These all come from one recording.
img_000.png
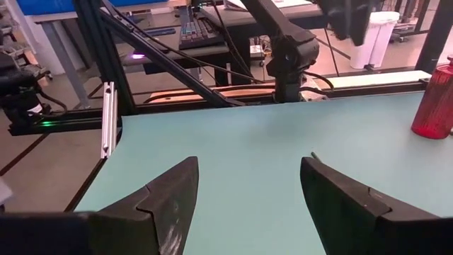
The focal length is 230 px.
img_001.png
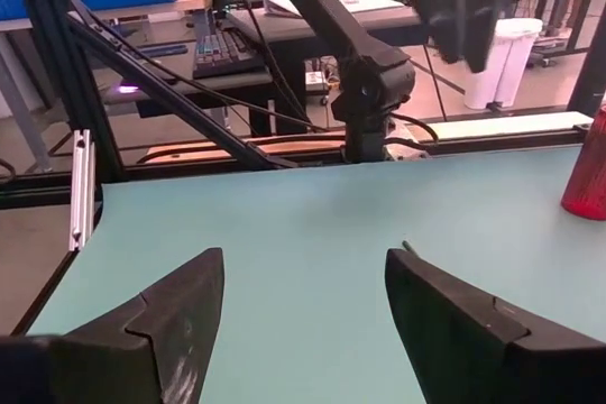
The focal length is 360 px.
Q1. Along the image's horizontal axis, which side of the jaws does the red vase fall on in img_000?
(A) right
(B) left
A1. A

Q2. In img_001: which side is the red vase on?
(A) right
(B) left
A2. A

